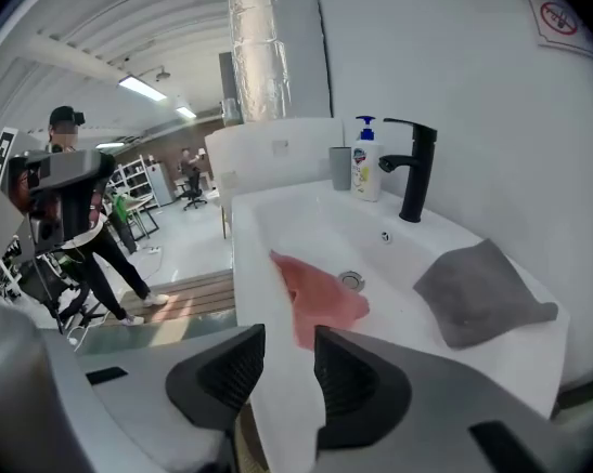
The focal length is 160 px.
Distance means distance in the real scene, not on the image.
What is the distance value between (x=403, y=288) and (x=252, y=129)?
63.2 centimetres

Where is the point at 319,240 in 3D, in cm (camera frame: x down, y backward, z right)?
(1.2, -45.9, 6.4)

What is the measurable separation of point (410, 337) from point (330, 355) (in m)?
0.226

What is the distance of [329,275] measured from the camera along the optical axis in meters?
0.245

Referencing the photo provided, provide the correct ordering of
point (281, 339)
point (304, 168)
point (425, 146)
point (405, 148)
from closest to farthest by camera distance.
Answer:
point (281, 339) → point (425, 146) → point (405, 148) → point (304, 168)

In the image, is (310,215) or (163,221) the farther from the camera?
(163,221)

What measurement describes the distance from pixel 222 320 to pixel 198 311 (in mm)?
290

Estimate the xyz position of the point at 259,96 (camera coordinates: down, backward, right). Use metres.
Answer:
(-0.541, -0.512, -0.137)

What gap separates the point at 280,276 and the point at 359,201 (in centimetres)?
30.1

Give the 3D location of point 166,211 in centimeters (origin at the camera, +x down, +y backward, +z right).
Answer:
(-79.1, -412.9, -393.7)

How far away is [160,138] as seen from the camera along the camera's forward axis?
11.816 ft

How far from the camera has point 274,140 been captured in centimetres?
53.3

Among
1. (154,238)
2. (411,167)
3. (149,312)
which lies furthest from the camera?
(154,238)

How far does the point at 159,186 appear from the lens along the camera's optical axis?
404.3 cm

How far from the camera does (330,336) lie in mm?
85

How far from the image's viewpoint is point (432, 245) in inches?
9.14

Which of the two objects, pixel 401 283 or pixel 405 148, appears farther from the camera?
pixel 405 148

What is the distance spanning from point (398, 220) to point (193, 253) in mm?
2401

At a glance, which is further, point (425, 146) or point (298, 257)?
point (298, 257)

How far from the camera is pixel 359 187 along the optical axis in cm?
39.7

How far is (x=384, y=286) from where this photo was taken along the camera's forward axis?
307mm

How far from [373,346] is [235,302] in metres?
0.146

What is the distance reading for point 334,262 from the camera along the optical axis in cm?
39.3
